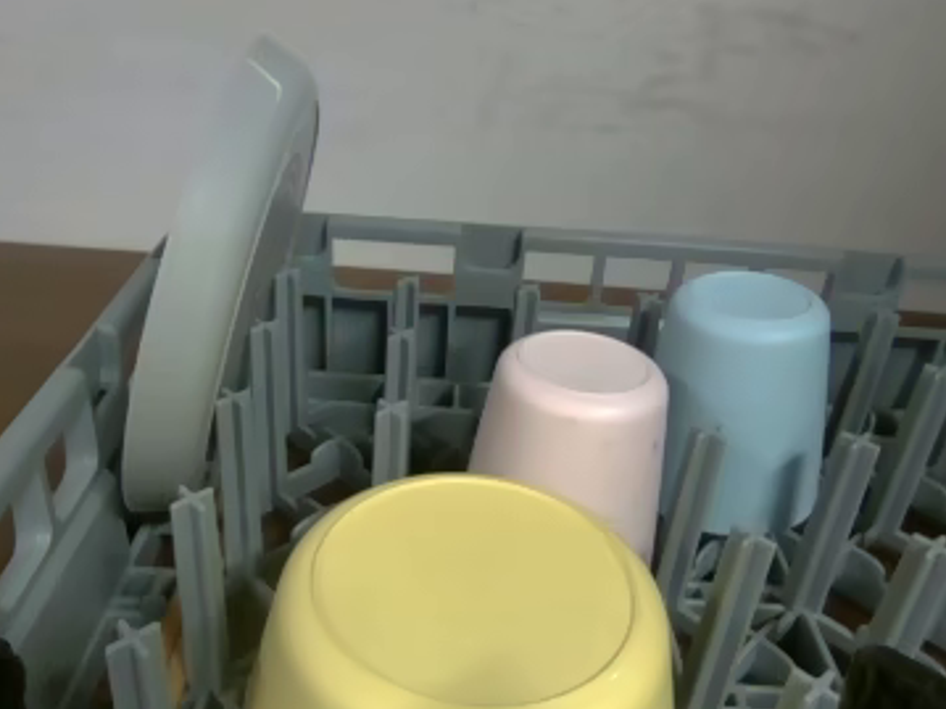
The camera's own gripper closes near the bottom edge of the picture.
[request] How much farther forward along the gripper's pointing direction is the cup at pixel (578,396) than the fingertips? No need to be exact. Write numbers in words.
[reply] one hundred seventy millimetres
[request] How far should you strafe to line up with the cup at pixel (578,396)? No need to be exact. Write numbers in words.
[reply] right: forty-six millimetres
